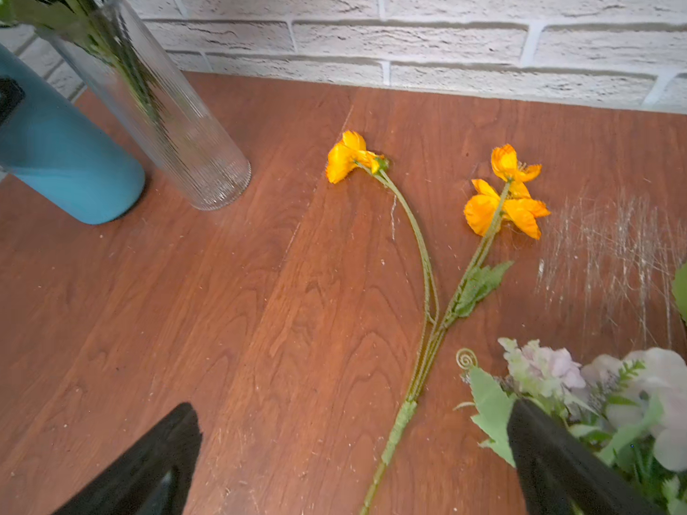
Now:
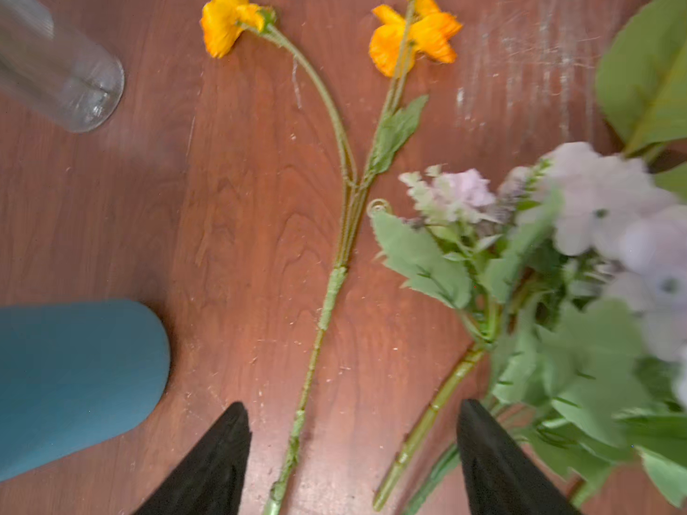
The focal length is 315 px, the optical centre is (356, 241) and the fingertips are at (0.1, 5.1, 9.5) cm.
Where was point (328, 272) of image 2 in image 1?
[396, 401]
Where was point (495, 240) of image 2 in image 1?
[591, 431]
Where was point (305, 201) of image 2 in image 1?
[384, 323]
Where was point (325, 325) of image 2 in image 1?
[388, 459]
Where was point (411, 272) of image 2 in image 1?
[498, 435]
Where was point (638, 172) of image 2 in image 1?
out of view
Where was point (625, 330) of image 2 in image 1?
out of view
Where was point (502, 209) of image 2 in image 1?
[595, 397]
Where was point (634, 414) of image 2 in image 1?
out of view
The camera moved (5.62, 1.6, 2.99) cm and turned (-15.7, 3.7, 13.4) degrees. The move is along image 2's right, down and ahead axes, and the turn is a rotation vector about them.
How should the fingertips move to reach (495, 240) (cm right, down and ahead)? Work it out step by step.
Same point in image 1: (591, 431)
Lens distortion: small
Corrected for the turn = (591, 431) rotated by (15.7, -3.7, -13.4) degrees = (565, 276)
Parallax in x = 565 - 495 = 70 px
Pixels from centre = 565 - 356 = 209 px
Depth = (focal length × move right - pixels from centre × move ahead) / parallax = (315 × 5.62 - 209 × 2.99) / 70 = (1770.3 - 624.91) / 70 = 1145.39 / 70 = 16.4 cm
Right of the camera = (x - centre x) × depth / focal length = (495 - 356) × 16.4 / 315 = 7.2 cm
Down from the camera = (y - centre y) × depth / focal length = (240 - 241) × 16.4 / 315 = -0.1 cm
From the fingertips = (right, down, depth) - fingertips = (7.2, -0.1, 16.4) - (0.1, 5.1, 9.5) = (7.1, -5.2, 6.9) cm
Would closing now pinch that exact spot? no
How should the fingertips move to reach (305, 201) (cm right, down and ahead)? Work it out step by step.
Same point in image 1: (384, 323)
Lens distortion: small
Corrected for the turn = (384, 323) rotated by (15.7, -3.7, -13.4) degrees = (371, 229)
Parallax in x = 371 - 305 = 66 px
Pixels from centre = 371 - 356 = 15 px
Depth = (focal length × move right - pixels from centre × move ahead) / parallax = (315 × 5.62 - 15 × 2.99) / 66 = (1770.3 - 44.85) / 66 = 1725.45 / 66 = 26.1 cm
Right of the camera ≈ -4.2 cm
Down from the camera ≈ -3.1 cm
From the fingertips = (right, down, depth) - fingertips = (-4.2, -3.1, 26.1) - (0.1, 5.1, 9.5) = (-4.3, -8.2, 16.6) cm
Would closing now pinch that exact spot? no
